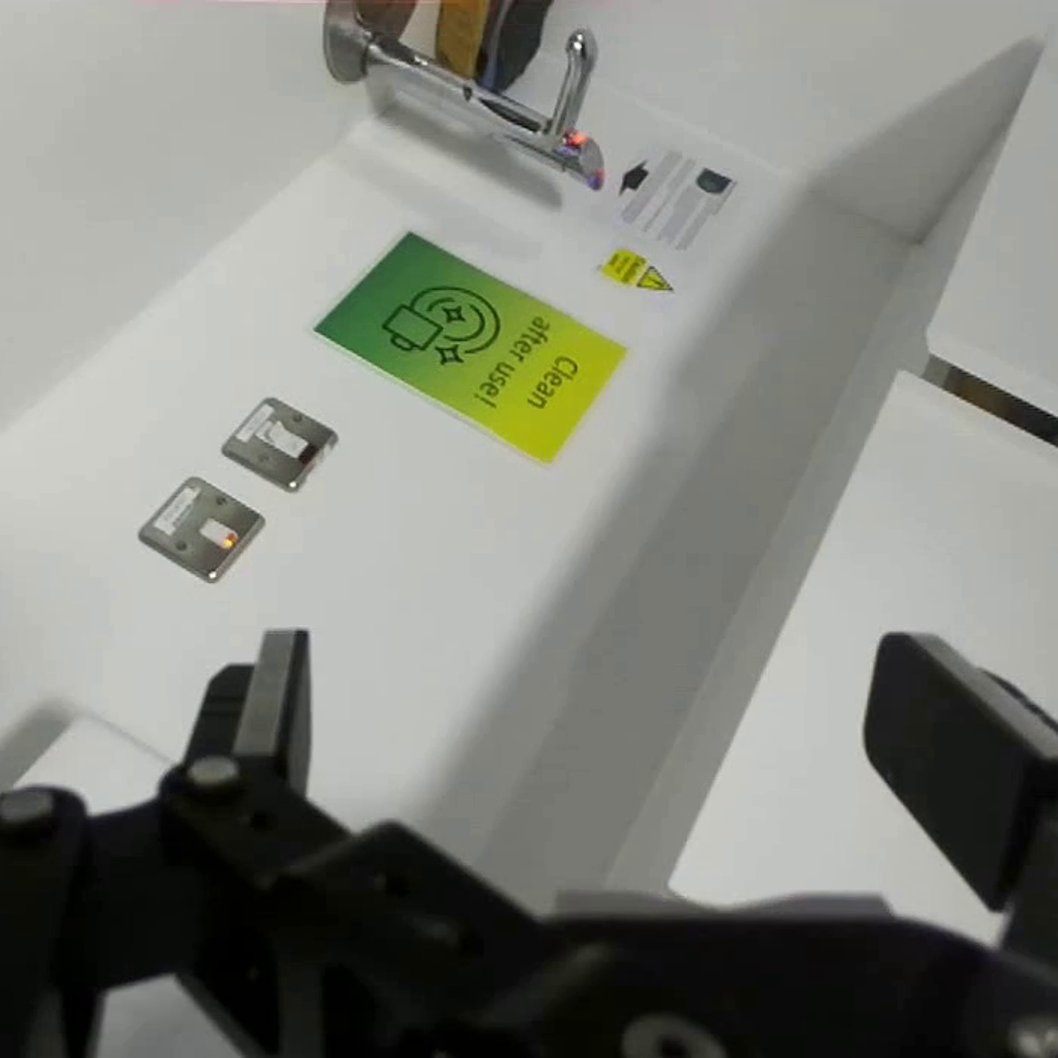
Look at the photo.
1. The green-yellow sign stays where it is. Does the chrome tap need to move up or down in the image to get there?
down
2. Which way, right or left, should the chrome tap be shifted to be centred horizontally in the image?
right
